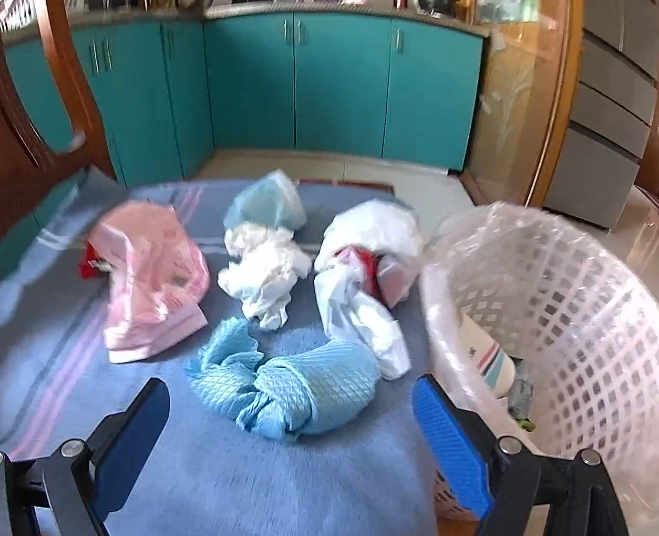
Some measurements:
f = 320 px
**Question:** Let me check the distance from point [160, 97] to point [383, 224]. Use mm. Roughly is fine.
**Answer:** 1150 millimeters

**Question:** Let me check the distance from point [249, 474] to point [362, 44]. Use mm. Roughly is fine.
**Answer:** 1489 millimeters

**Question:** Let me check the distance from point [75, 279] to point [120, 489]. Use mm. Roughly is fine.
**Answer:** 269 millimeters

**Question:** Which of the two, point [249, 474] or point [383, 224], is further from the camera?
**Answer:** Point [383, 224]

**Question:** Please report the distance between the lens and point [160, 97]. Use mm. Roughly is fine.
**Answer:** 944 millimeters

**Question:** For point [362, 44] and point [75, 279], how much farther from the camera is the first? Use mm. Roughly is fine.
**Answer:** 911 millimeters

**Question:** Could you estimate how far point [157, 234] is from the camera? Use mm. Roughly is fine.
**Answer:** 218 millimeters

